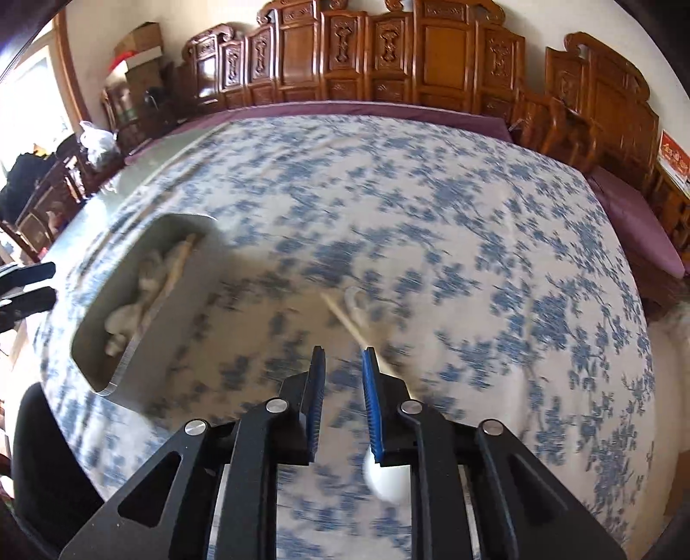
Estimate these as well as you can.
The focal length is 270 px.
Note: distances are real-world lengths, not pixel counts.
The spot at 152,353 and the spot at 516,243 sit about 15.3 inches from each other.
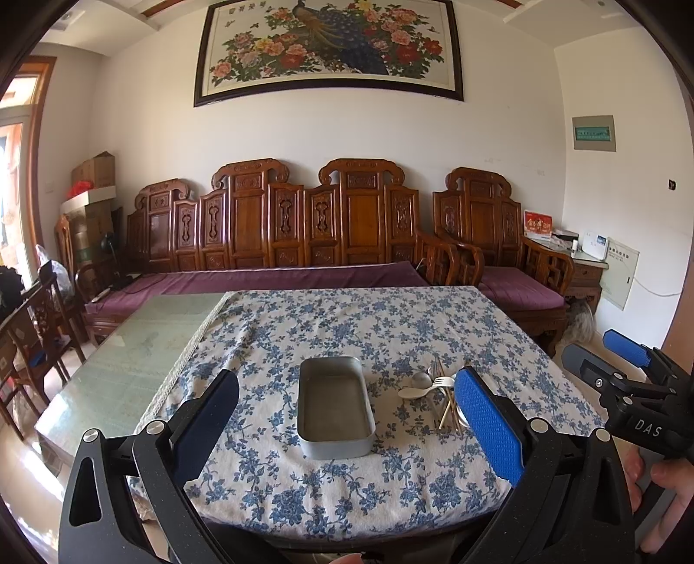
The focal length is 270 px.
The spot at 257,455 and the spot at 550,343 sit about 62.5 inches from each other.
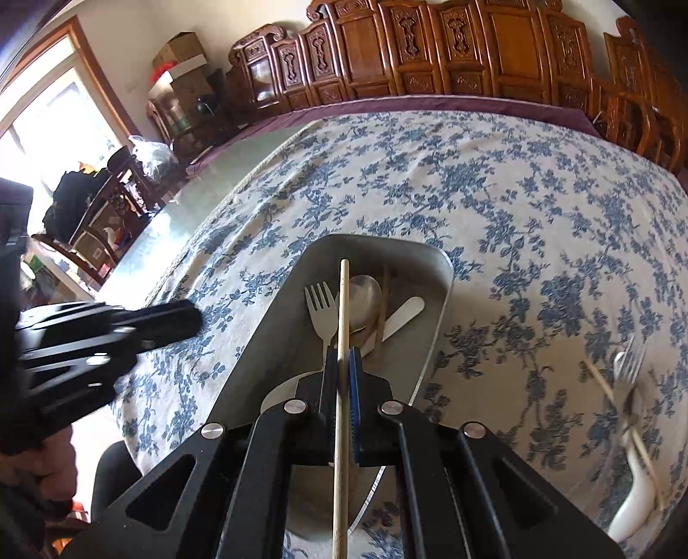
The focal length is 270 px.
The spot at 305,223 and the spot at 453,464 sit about 12.5 inches from each other.
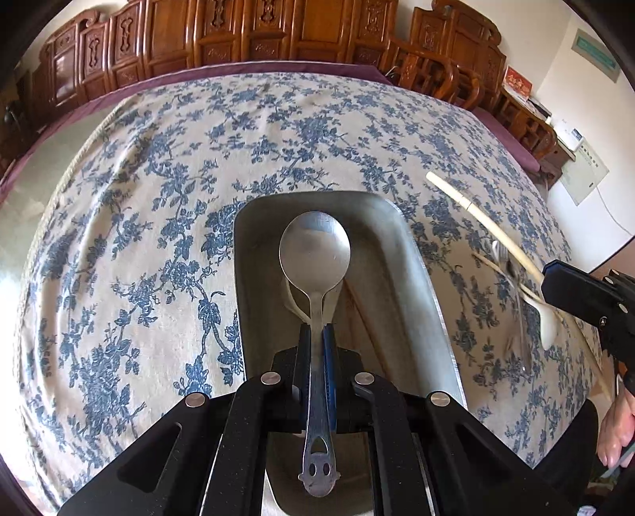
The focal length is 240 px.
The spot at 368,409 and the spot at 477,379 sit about 7.0 inches from each other.
